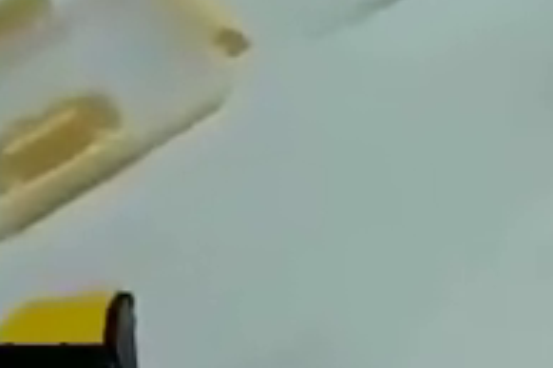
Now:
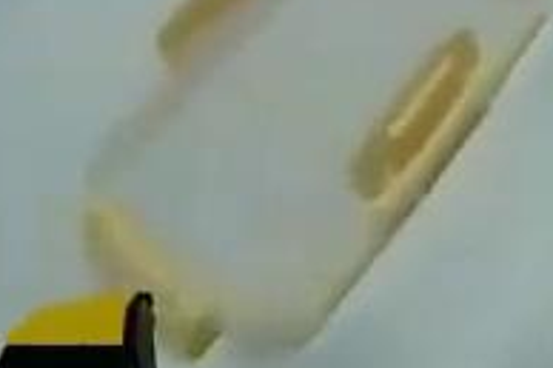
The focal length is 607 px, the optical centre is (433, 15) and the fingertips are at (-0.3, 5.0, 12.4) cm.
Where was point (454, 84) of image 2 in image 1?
[80, 132]
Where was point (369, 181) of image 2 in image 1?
out of view
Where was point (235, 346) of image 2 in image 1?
out of view
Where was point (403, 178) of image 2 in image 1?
[28, 188]
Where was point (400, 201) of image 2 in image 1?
[29, 205]
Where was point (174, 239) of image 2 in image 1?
out of view
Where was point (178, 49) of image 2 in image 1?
out of view
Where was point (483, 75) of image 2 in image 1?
[130, 136]
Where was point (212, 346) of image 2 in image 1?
out of view
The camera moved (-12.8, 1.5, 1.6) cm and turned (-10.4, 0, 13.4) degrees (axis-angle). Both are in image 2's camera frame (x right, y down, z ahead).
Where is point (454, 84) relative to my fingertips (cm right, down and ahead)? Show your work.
Same point in image 1: (80, 132)
Lens distortion: too large to triangulate
Depth by eye ≈ 18.8 cm
Right of the camera = (x - centre x) × depth / focal length = (454 - 433) × 18.8 / 607 = 0.7 cm
Down from the camera = (y - centre y) × depth / focal length = (84 - 15) × 18.8 / 607 = 2.1 cm
Offset = (right, down, depth) - fingertips = (0.7, 2.1, 18.8) - (-0.3, 5.0, 12.4) = (1.0, -2.9, 6.4) cm
Would closing now pinch that exact spot? no
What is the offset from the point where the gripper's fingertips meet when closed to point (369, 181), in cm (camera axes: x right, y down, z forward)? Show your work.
Same point in image 1: out of view, so can't triangulate
Depth by eye ≈ 17.0 cm
Right of the camera ≈ -1.9 cm
Down from the camera ≈ 4.8 cm
Offset = (right, down, depth) - fingertips = (-1.9, 4.8, 17.0) - (-0.3, 5.0, 12.4) = (-1.6, -0.2, 4.6) cm
Would closing now pinch that exact spot? no
